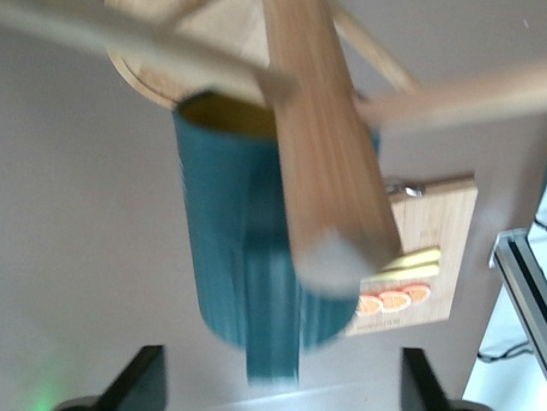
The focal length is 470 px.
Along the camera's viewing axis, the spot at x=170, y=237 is 0.56 m out.
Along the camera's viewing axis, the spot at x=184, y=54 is 0.11 m out.
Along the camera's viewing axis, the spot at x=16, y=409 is 0.91 m out.
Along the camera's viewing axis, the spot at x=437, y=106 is 0.11 m out.
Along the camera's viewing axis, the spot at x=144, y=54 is 0.10 m out.
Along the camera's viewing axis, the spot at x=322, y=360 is 0.87 m out.
